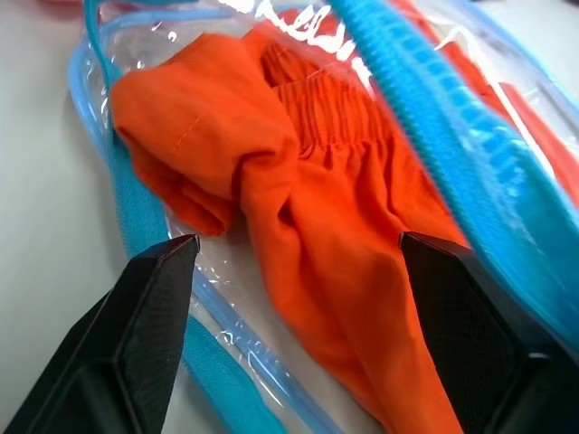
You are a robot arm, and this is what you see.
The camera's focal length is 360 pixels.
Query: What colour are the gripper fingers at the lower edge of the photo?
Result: The gripper fingers are black.
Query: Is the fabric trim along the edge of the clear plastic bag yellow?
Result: No, the trim along the edge of the clear plastic bag is blue.
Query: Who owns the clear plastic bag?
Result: The photo cannot show that.
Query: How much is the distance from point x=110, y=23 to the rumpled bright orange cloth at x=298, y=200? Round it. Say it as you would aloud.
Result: four inches
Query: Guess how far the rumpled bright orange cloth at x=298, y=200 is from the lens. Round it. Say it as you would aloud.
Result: five inches
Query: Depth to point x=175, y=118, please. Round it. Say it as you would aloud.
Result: four inches
